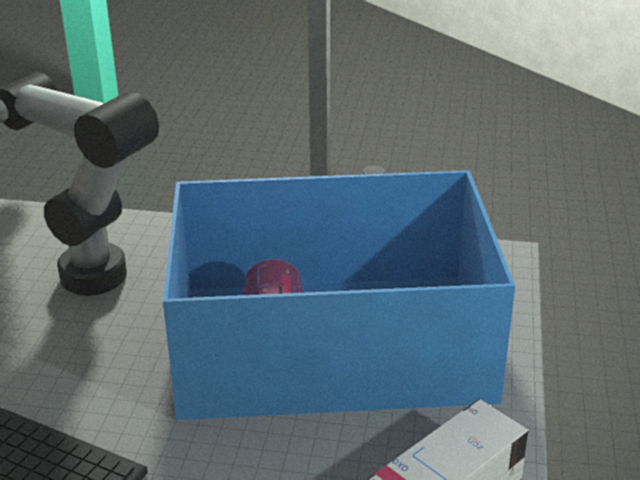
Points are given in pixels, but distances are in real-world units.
From point column 188, row 261 to point column 297, row 172 it is eighty-two inches.
Measured from the camera, point column 191, row 336 is forty-two inches away.
The camera is separated from point column 13, row 454 by forty-two inches.
Checking point column 297, row 172 against point column 209, row 319, the farther from the camera turns out to be point column 297, row 172.
Straight-line distance, point column 79, row 234 to point column 191, row 336: twelve inches.
The distance between the lens and point column 79, row 234 is fifty-one inches.
The camera sees point column 335, row 346 at a depth of forty-three inches.
